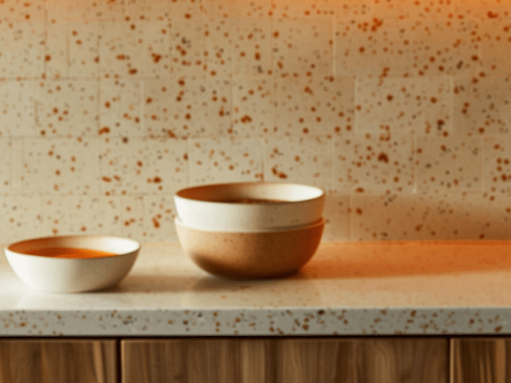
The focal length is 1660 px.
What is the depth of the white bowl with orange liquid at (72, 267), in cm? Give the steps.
Edges: (5, 253), (138, 253)
Physical size ~ 16.4 cm
Apparent size = 138 - 5 = 133 px
Depth = focal length * physical size / apparent size = 1660 * 16.4 / 133 = 204.7 cm
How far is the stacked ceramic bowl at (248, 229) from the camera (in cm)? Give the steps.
Edges: (175, 227), (323, 227)
Physical size ~ 18.9 cm
Apparent size = 323 - 175 = 148 px
Depth = focal length * physical size / apparent size = 1660 * 18.9 / 148 = 212.0 cm
